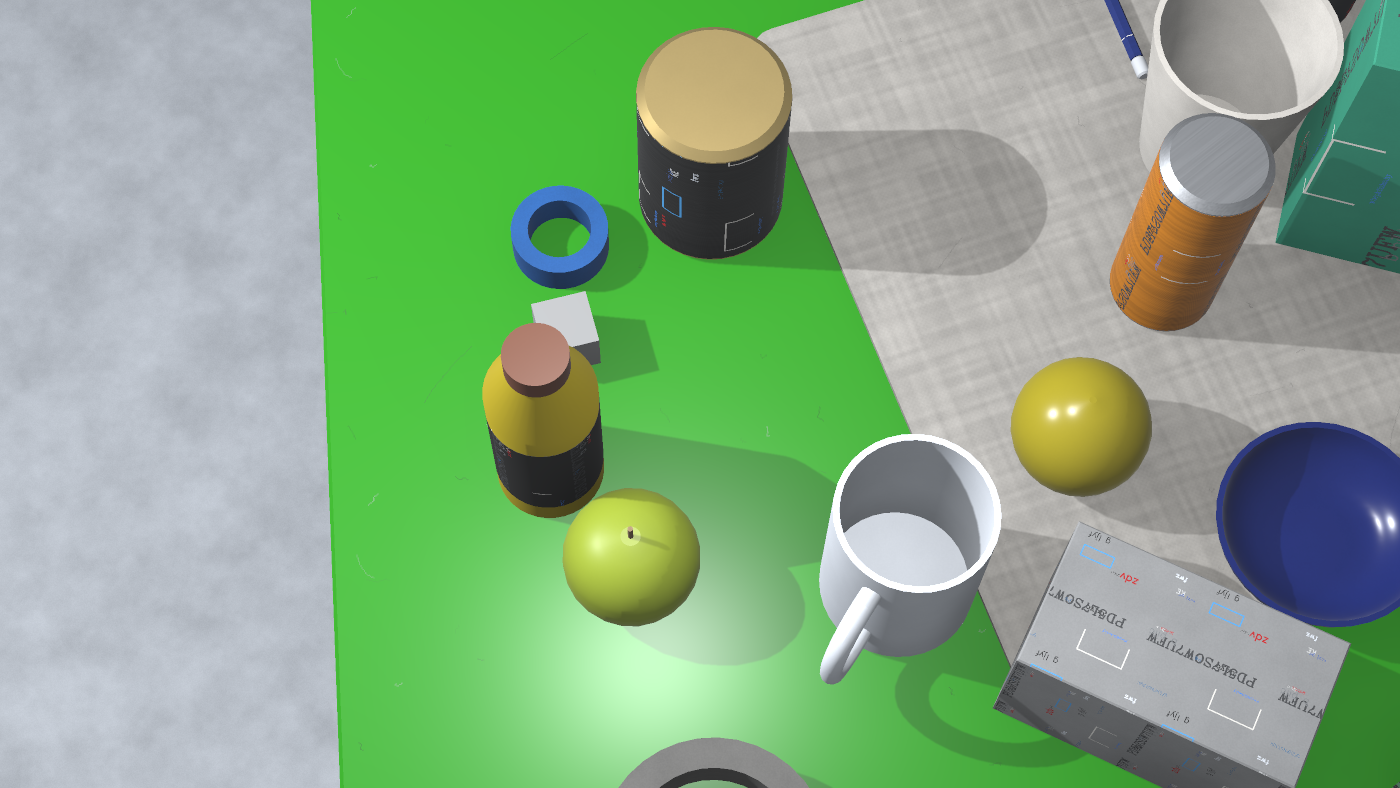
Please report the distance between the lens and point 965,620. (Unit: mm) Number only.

1080

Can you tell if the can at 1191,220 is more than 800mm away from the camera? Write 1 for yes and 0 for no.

1

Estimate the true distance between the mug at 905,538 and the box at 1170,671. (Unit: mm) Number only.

157

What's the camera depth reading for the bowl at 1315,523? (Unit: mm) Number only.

1094

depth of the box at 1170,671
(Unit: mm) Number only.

984

